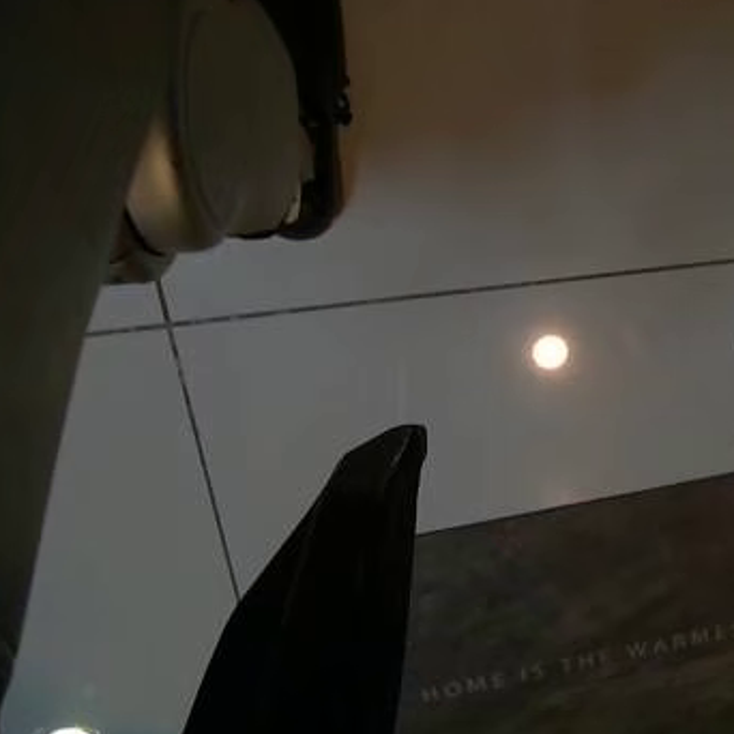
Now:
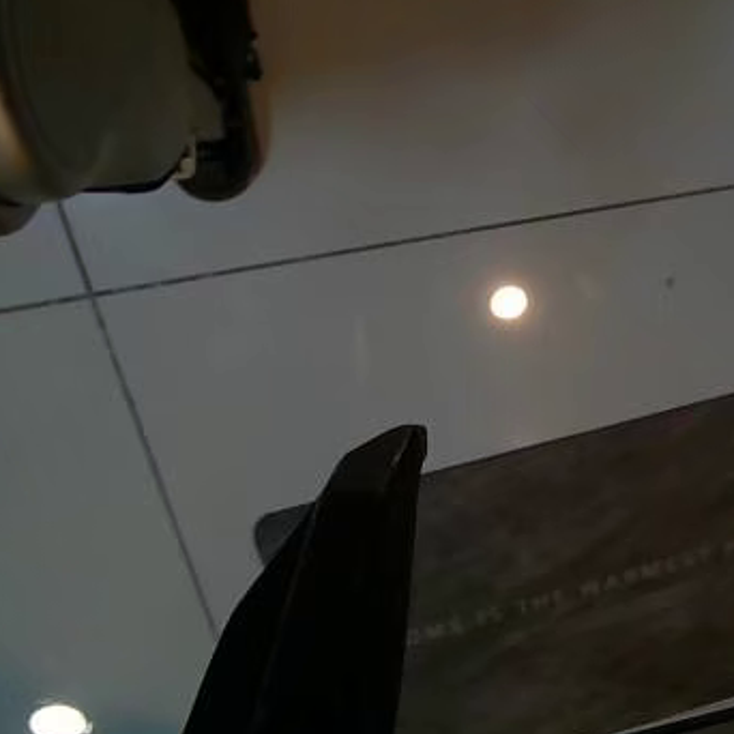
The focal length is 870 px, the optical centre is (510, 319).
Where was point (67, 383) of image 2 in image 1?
[137, 409]
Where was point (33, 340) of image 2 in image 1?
[108, 365]
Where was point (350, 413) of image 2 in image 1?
hidden
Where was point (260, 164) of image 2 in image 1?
[342, 206]
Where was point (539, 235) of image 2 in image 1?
[609, 290]
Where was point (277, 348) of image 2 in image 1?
[343, 388]
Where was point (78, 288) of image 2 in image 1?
[157, 318]
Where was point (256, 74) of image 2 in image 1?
[346, 119]
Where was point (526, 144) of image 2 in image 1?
[602, 201]
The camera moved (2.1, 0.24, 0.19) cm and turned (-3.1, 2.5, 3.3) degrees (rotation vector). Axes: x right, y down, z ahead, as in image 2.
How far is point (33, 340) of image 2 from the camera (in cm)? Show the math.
Match in image 1: (108, 365)
Lens distortion: small
Corrected for the turn = (108, 365) rotated by (3.1, -2.5, -3.3) degrees = (64, 343)
Shift in x = 64 − 33 = 31 px
Pixels from centre = 64 − 510 = -446 px
Depth = (focal length × move right − pixels from centre × move ahead) / shift = (870 × 2.1 − (-446) × 0.19) / 31 = (1827 − (-84.74)) / 31 = 1911.74 / 31 = 61.7 cm
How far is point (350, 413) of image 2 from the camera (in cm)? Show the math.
Match in image 1: hidden, so can't triangulate
Depth ≈ 66.1 cm
